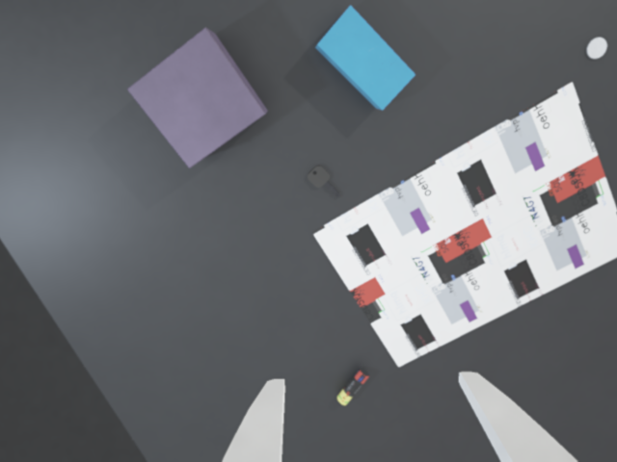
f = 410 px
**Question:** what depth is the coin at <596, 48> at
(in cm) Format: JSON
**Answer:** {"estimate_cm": 39.5}

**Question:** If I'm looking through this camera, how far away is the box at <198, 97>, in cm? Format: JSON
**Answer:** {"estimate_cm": 34.9}

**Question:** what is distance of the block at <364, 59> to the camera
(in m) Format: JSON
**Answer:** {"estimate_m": 0.363}

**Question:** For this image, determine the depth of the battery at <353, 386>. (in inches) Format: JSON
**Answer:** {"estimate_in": 19.8}

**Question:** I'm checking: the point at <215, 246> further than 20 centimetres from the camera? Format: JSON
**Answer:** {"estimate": true}

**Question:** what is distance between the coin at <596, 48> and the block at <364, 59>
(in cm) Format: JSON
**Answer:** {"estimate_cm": 22.8}

